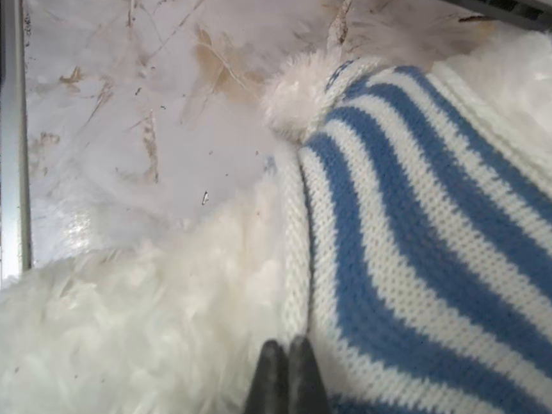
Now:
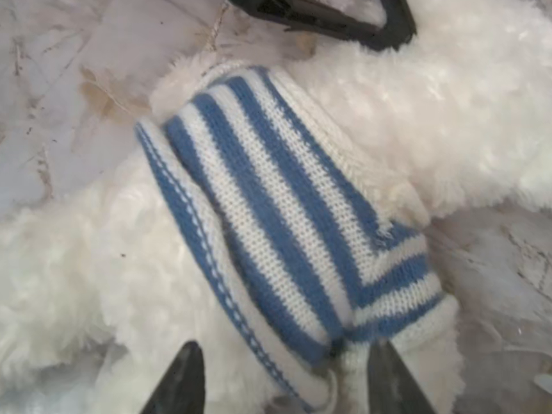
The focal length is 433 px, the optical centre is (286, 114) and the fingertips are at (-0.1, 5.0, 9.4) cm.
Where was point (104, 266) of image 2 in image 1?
[256, 318]
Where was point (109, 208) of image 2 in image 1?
[255, 246]
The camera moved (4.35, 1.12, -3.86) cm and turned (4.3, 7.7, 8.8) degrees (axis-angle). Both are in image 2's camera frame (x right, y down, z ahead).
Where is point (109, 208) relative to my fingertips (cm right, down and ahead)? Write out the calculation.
Match in image 1: (255, 246)
Lens distortion: small
Without the rotation = (255, 246) rotated by (-4.3, -7.7, -8.8) degrees = (218, 293)
Disparity in x = 218 - 109 = 109 px
Pixels from centre = 218 - 286 = -68 px
Depth = (focal length * move right - pixels from centre * move ahead) / disparity = (433 * 4.35 - (-68) * (-3.86)) / 109 = (1883.55 - 262.48) / 109 = 1621.07 / 109 = 14.9 cm
Right of the camera ≈ -6.1 cm
Down from the camera ≈ 3.0 cm
From the fingertips = (right, down, depth) - fingertips = (-6.1, 3.0, 14.9) - (-0.1, 5.0, 9.4) = (-6.0, -2.0, 5.5) cm
Between the fingers? no
